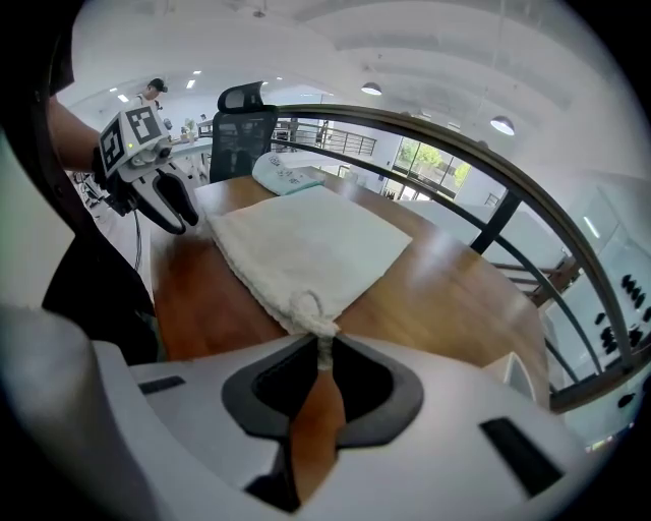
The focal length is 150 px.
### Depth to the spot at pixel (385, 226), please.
Around 31 cm

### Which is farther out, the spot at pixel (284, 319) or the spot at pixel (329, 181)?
The spot at pixel (329, 181)

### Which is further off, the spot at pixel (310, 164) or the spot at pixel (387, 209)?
The spot at pixel (310, 164)

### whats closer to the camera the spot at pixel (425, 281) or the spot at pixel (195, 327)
The spot at pixel (195, 327)

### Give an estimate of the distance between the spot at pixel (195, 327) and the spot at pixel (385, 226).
Around 35 cm

